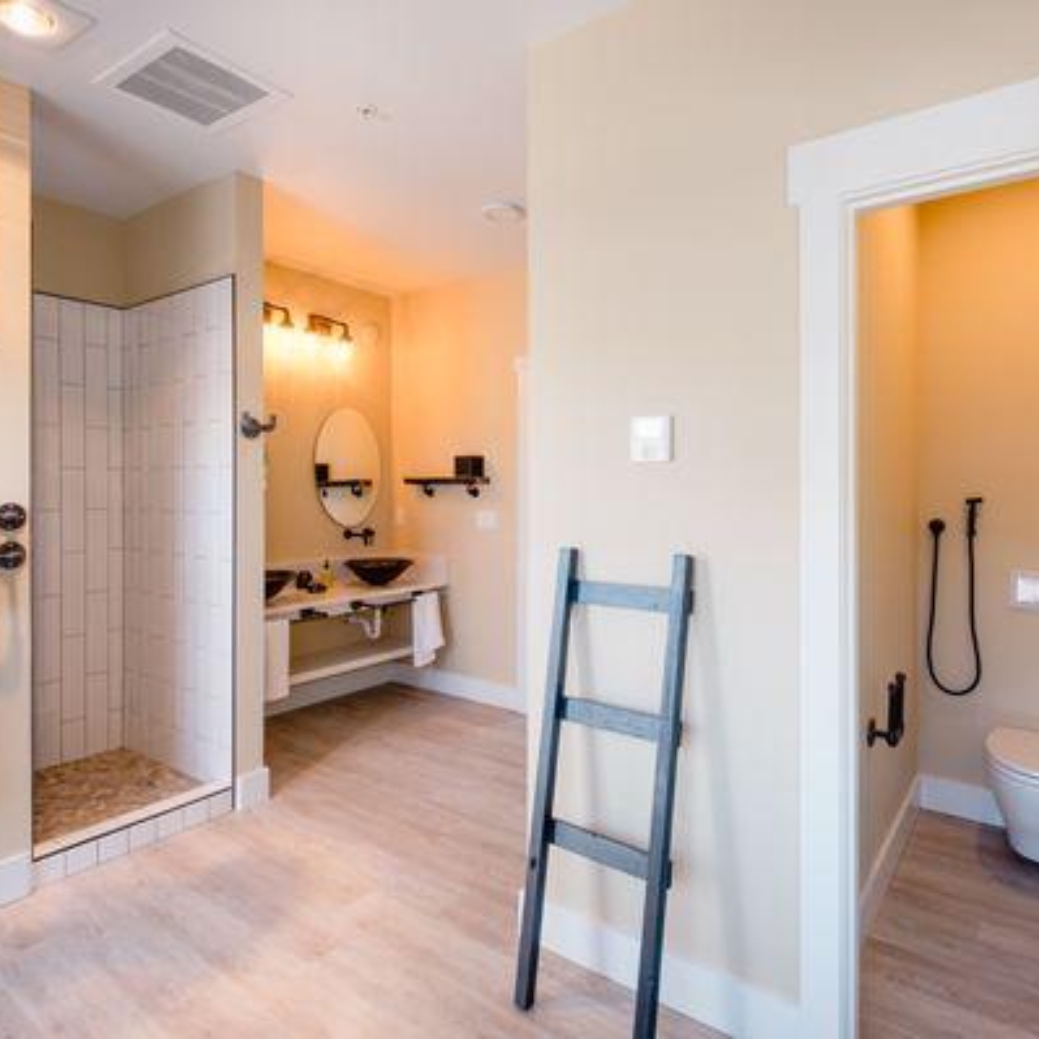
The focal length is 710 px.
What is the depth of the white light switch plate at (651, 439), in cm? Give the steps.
Edge pixels: (651, 415), (651, 463)
Physical span: about 12.7 cm
Apparent span = 463 - 415 = 48 px
Distance from the camera = focal length * physical span / apparent span = 710 * 12.7 / 48 = 187.9 cm
